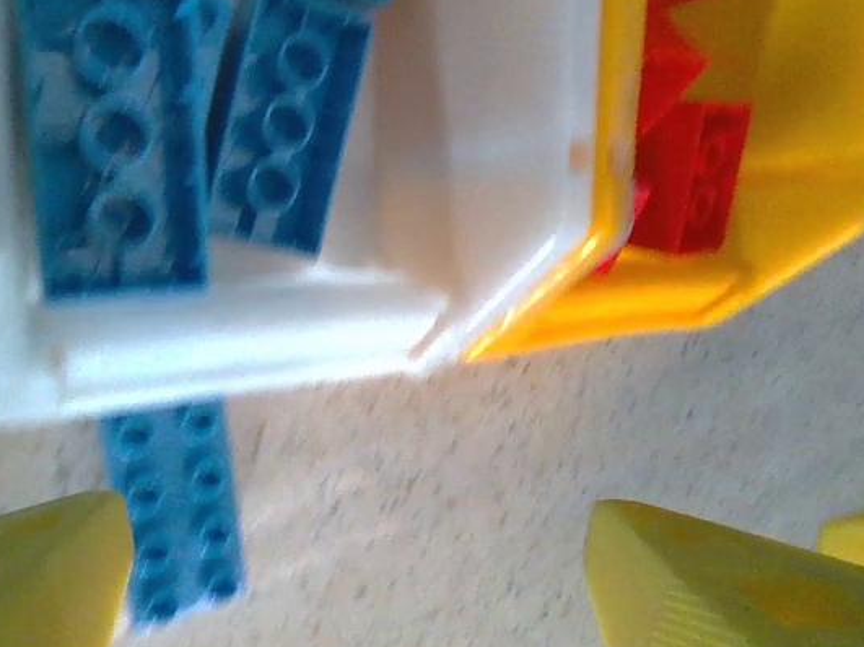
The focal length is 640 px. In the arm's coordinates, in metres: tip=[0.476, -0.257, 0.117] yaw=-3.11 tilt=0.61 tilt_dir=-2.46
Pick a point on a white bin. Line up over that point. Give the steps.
White bin: pixel (479, 153)
Spot straight below the gripper: (210, 401)
Gap right in the image ~ 0.058 m
Gap up in the image ~ 0.061 m
Image right, in the arm's axes = (cos(yaw), sin(yaw)) = (cos(-3.11), sin(-3.11)) = (-1.000, -0.032)
Image up, in the arm's axes = (-sin(yaw), cos(yaw)) = (0.032, -1.000)
Move = gap right * image right + gap up * image up = 0.058 * (-1.000, -0.032) + 0.061 * (0.032, -1.000) = (-0.056, -0.063) m
Target = tip + move = (0.476, -0.257) + (-0.056, -0.063) = (0.420, -0.320) m
Length of the move = sqrt((-0.056)**2 + (-0.063)**2) = 0.084 m
Lined up already (within 0.02 m)? 0.084 >= 0.02, so no
